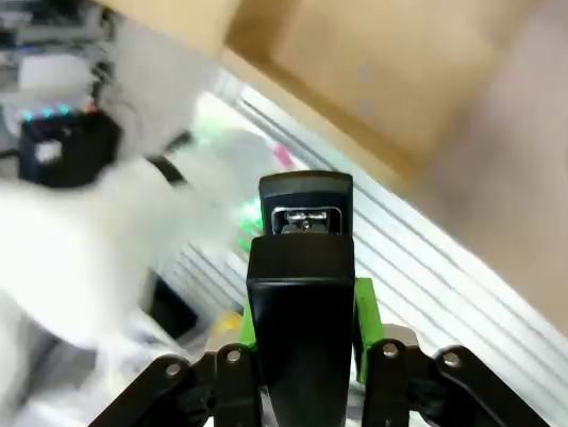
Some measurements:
**So how far is the surface at (531, 235) from the surface at (71, 220) in centimetres? Round it.**
About 39 centimeters.

**Depth reading at the surface at (34, 17) in centimetres? Round it.**
About 132 centimeters.

**Estimate the real-world distance between the surface at (508, 0) and the surface at (34, 17). (in centimetres) Round it.**
About 183 centimeters.

**Judging from the image, how far is the surface at (146, 333) from the surface at (109, 110) in centimetres? Round it.**
About 147 centimeters.

**Check: the surface at (109, 110) nearer than 74 centimeters to camera? Answer yes or no.**
No.

